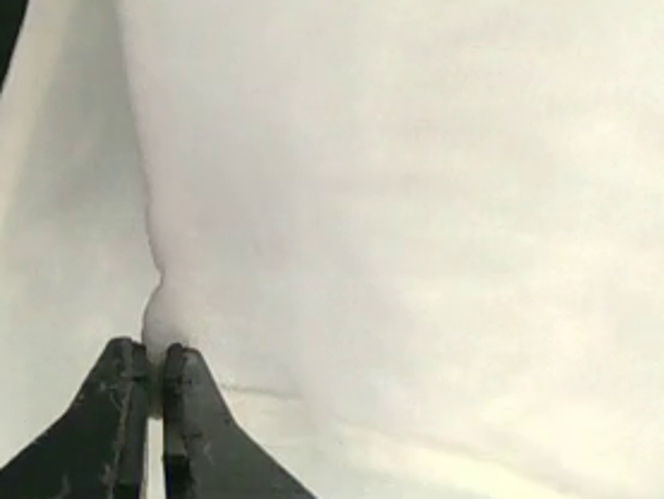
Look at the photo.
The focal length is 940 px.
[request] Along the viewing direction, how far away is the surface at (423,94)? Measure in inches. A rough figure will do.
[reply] ~10 inches
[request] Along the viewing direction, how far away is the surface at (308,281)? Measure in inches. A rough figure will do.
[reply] ~10 inches
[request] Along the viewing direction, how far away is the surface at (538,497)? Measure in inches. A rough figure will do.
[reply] ~12 inches
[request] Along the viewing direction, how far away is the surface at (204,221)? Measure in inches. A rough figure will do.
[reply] ~9 inches
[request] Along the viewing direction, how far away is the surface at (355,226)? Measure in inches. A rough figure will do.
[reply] ~10 inches
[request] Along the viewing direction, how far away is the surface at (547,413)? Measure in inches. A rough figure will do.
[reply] ~11 inches
